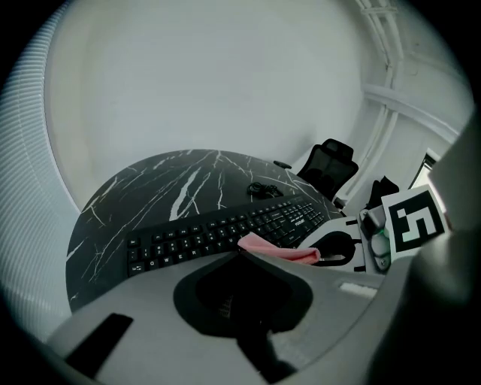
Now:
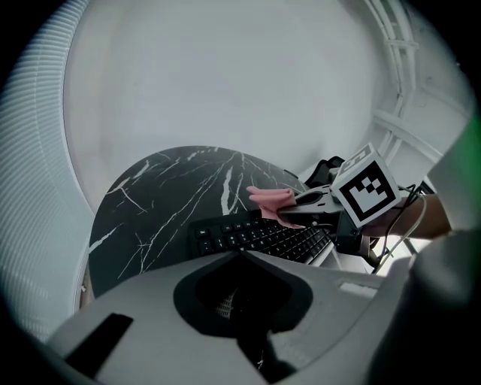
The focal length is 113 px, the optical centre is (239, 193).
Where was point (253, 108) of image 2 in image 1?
[228, 102]
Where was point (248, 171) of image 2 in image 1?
[218, 169]
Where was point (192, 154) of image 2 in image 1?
[159, 162]
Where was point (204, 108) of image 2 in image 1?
[178, 113]
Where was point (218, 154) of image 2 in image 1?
[189, 157]
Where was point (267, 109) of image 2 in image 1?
[244, 100]
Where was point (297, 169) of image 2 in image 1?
[291, 158]
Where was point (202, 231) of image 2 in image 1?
[132, 241]
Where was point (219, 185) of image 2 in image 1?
[177, 190]
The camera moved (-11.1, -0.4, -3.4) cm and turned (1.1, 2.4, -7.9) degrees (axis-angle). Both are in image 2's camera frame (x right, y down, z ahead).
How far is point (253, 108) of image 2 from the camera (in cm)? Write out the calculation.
In image 1: (228, 102)
Lens distortion: too large to triangulate
Depth by eye ≈ 67.4 cm
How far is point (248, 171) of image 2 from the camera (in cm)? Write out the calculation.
In image 1: (218, 169)
Lens distortion: small
Without the rotation = (218, 169) rotated by (-1.1, -2.4, 7.9) degrees = (217, 168)
Parallax in x = 217 - 248 = -31 px
Pixels from centre = 217 - 239 = -22 px
Depth = (focal length * move right - pixels from centre * move ahead) / parallax = (113 * (-11.1) - (-22) * (-3.4)) / (-31) = (-1254.3 - 74.8) / (-31) = -1329.1 / (-31) = 42.9 cm
